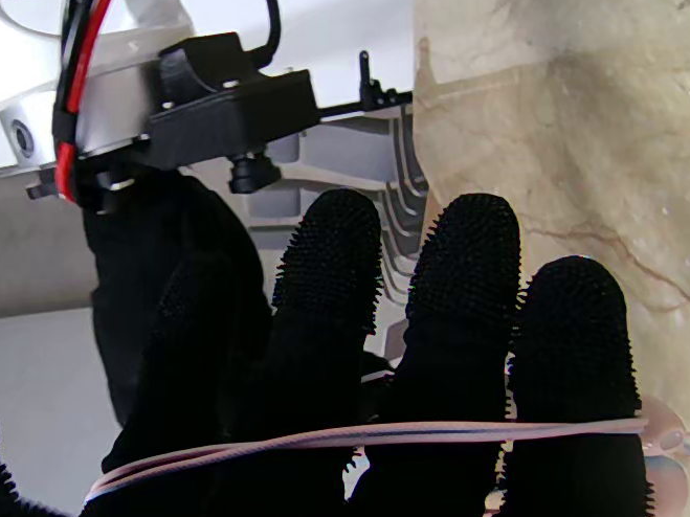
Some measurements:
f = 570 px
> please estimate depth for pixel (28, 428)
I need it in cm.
about 61.1 centimetres
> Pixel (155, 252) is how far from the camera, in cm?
about 19.1 centimetres
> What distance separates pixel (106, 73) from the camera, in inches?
about 6.6 inches
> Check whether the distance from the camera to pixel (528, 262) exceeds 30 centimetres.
yes
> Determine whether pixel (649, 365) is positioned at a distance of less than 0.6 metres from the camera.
yes
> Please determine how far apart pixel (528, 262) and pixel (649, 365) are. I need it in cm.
about 17.2 centimetres
